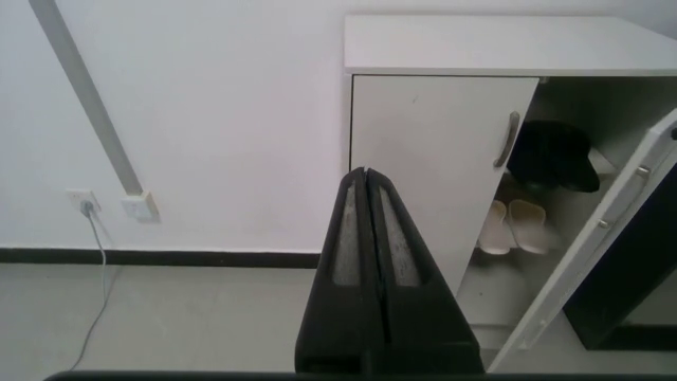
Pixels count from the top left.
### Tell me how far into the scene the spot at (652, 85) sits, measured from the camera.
47.4 centimeters.

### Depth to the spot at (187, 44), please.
59.1 centimeters.

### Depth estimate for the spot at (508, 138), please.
42.7 centimeters.

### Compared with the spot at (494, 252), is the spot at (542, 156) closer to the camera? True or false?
True.

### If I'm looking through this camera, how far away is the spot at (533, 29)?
50.0 centimeters.

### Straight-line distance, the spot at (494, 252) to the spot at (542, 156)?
19.2 centimeters.

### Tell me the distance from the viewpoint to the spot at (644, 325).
75.9 centimeters.

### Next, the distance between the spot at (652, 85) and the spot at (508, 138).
24.2 centimeters.

